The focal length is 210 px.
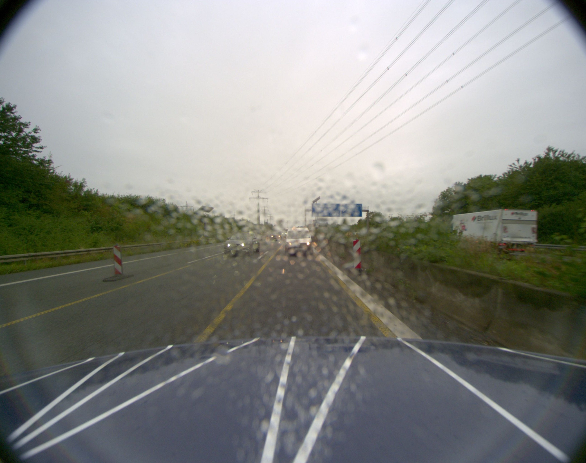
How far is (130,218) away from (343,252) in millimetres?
28689

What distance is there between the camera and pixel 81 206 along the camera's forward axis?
20096 millimetres

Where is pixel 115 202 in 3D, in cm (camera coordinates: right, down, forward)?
(-2322, -406, 2675)

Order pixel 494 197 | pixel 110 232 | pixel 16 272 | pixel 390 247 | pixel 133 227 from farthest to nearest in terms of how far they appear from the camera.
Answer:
pixel 494 197
pixel 133 227
pixel 110 232
pixel 16 272
pixel 390 247

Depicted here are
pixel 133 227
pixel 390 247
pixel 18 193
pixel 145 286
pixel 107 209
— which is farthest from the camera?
pixel 133 227

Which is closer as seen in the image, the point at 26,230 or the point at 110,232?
the point at 26,230

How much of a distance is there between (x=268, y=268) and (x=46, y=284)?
315 inches

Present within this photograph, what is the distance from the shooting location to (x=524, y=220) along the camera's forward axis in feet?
42.8

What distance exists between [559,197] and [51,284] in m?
41.3

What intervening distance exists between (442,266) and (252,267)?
754 centimetres

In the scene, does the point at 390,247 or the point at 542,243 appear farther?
the point at 542,243

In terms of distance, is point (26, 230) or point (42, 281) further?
point (26, 230)

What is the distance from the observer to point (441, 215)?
4360 cm

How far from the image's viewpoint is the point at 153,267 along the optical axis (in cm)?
1044

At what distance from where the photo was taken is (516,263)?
407cm

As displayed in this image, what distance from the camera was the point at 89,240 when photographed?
15789 mm

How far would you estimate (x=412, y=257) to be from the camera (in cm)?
483

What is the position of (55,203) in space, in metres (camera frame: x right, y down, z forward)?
(-19.46, -2.44, 16.76)

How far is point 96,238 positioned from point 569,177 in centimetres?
4602

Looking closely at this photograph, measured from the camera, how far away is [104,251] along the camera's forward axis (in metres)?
14.1

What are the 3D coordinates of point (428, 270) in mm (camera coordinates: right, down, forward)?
(2733, 746, 4180)

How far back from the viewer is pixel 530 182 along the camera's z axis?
81.2ft

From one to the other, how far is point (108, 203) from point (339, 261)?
31.2 m
